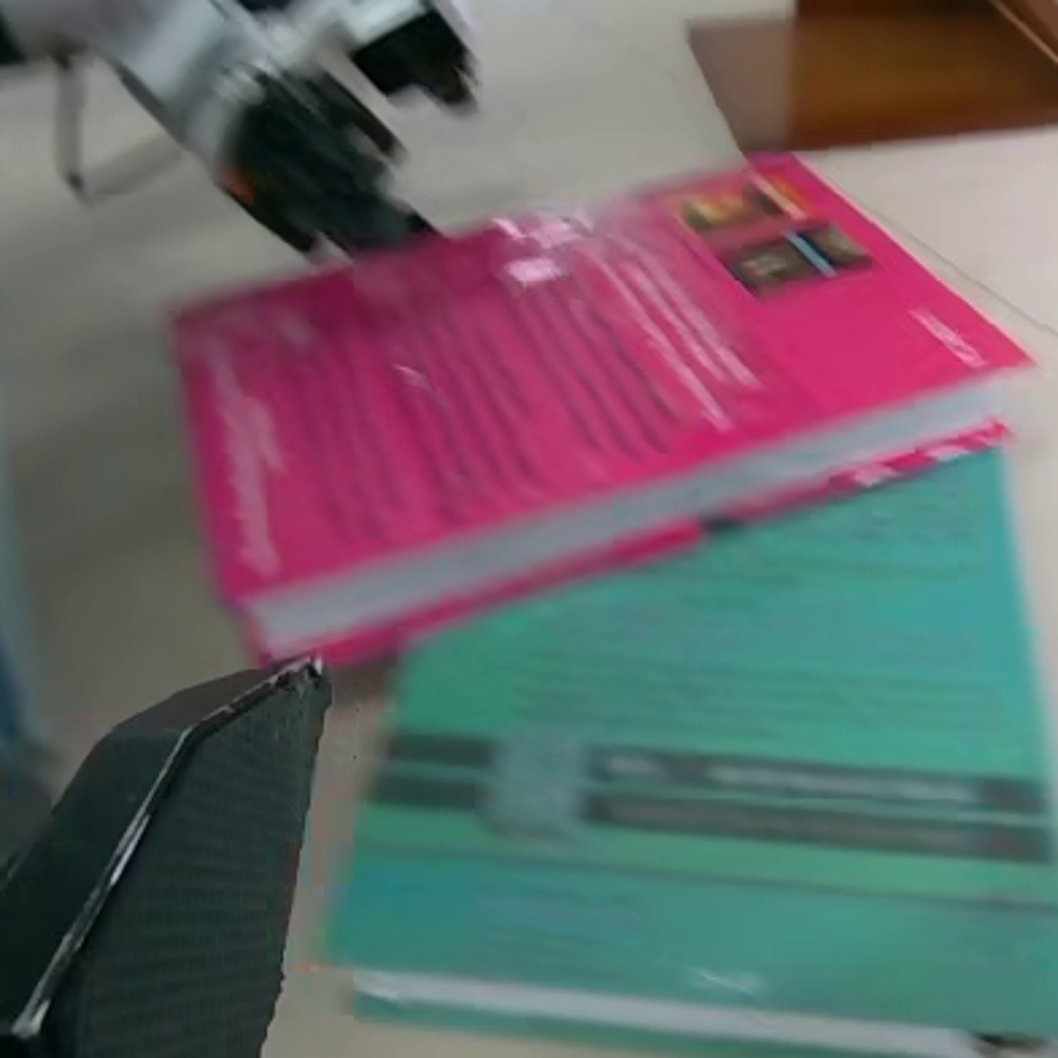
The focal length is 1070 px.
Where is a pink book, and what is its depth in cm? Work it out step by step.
Position in the image: (560, 381)
Opposite edges: (199, 503), (927, 271)
Span in pixels = √((927 - 199)² + (503 - 271)²) = 764 px
Physical span ≈ 24.3 cm
Depth = focal length · physical span / span in pixels = 1070 · 24.3 / 764 = 34.0 cm
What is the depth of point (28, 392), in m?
0.422
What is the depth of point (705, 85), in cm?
56.3
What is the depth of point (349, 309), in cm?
36.4
